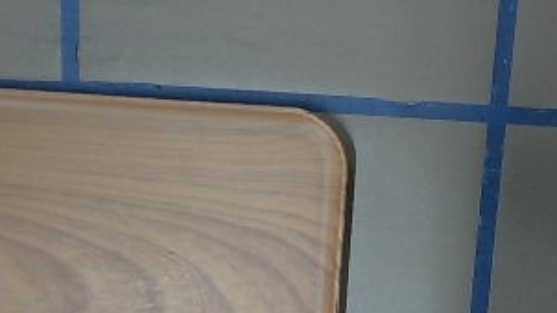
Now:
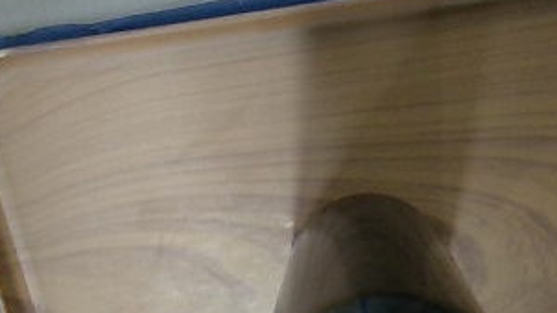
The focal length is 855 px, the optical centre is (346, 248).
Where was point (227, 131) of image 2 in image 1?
[2, 167]
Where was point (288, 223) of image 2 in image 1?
[31, 242]
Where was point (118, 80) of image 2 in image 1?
out of view
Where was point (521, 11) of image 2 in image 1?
[209, 130]
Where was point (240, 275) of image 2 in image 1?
out of view
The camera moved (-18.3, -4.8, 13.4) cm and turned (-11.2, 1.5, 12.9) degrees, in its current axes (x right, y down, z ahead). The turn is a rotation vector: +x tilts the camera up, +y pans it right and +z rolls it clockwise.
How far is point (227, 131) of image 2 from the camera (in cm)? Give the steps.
Match in image 1: (2, 167)
Lens distortion: small
Without the rotation = (2, 167) rotated by (11.2, -1.5, -12.9) degrees = (-64, 79)
Shift in x = -64 - 227 = -291 px
Pixels from centre = -64 - 346 = -410 px
Depth = (focal length · move right - pixels from centre · move ahead) / shift = (855 · (-18.3) - (-410) · 13.4) / (-291) = (-15646.5 - (-5494)) / (-291) = -10152.5 / (-291) = 34.9 cm
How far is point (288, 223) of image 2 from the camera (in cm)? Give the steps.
Match in image 1: (31, 242)
Lens distortion: small
Without the rotation = (31, 242) rotated by (11.2, -1.5, -12.9) degrees = (-11, 149)
Shift in x = -11 - 288 = -299 px
Pixels from centre = -11 - 346 = -357 px
Depth = (focal length · move right - pixels from centre · move ahead) / shift = (855 · (-18.3) - (-357) · 13.4) / (-299) = (-15646.5 - (-4783.8)) / (-299) = -10862.7 / (-299) = 36.3 cm
